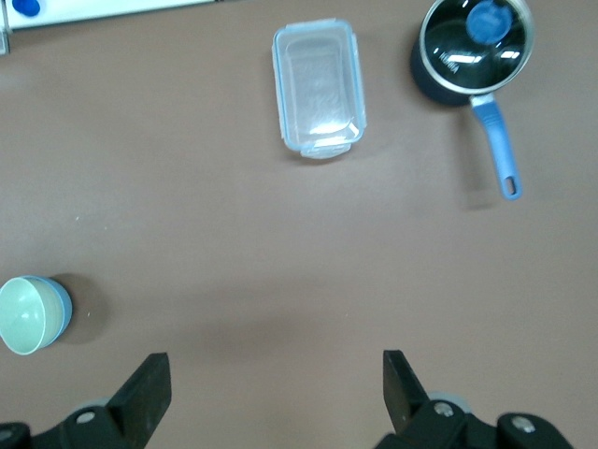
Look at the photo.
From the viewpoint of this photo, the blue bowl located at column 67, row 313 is 66cm away.
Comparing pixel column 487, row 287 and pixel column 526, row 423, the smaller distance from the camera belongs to pixel column 526, row 423.
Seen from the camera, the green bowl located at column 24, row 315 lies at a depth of 66cm.
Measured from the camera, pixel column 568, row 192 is 63cm away.
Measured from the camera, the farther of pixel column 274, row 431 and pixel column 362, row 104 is pixel column 274, row 431.
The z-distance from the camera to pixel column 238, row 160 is 66cm.
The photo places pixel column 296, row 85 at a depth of 60cm.
